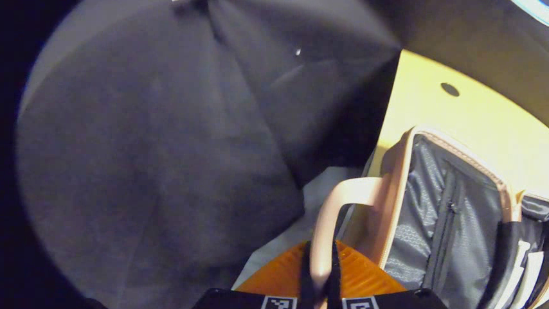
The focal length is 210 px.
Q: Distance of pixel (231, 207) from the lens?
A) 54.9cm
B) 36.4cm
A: A
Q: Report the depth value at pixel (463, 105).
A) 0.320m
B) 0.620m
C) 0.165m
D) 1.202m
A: A
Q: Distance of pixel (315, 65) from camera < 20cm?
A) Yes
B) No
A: B
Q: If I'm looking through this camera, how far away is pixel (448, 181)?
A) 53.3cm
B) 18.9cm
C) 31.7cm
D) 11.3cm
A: B
